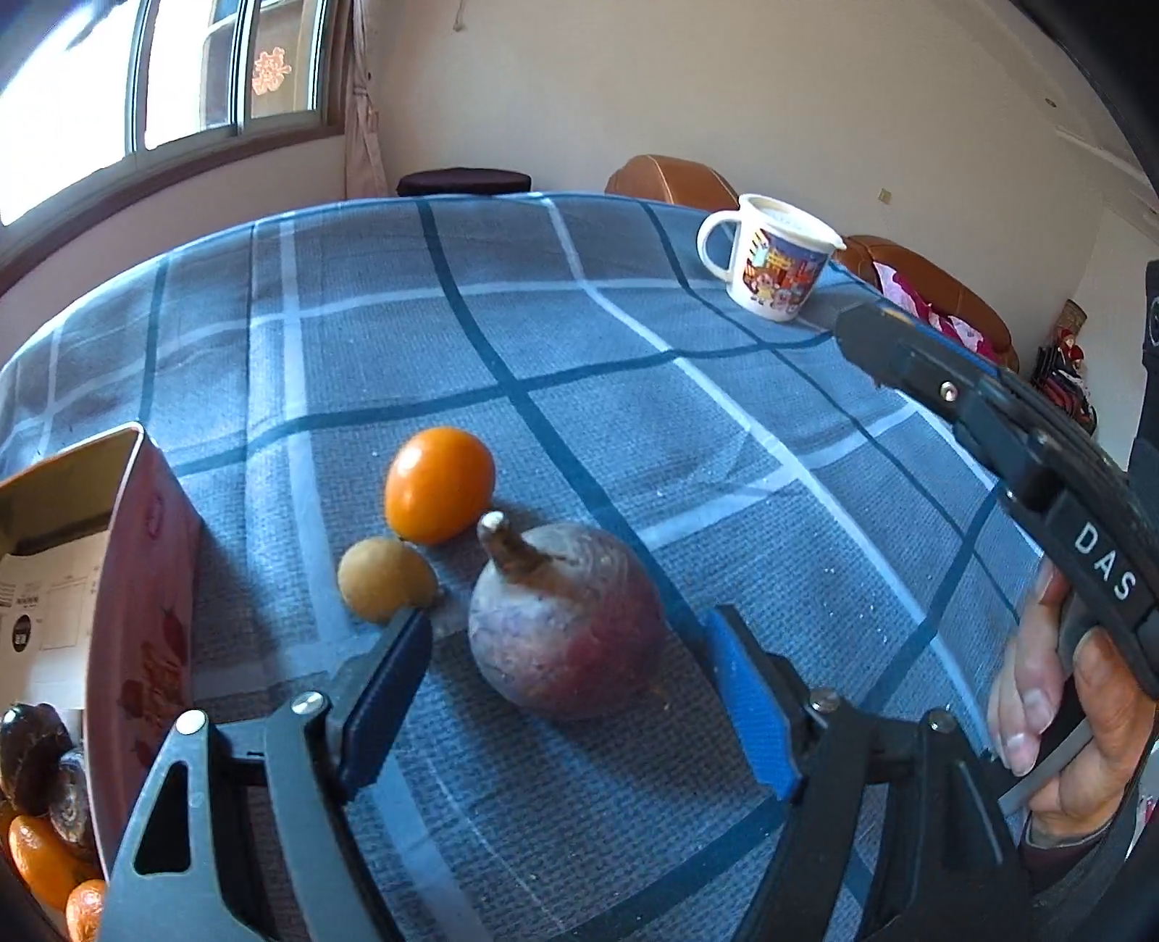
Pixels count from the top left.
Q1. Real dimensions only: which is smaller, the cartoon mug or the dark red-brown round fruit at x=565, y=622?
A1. The dark red-brown round fruit.

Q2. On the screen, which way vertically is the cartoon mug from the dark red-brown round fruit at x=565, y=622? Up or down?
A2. Up.

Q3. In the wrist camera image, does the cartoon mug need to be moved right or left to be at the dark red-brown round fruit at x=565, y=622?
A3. Left.

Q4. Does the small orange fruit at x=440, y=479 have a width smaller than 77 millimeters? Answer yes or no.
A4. Yes.

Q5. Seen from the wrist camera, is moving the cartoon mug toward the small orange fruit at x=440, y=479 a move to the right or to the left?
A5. Left.

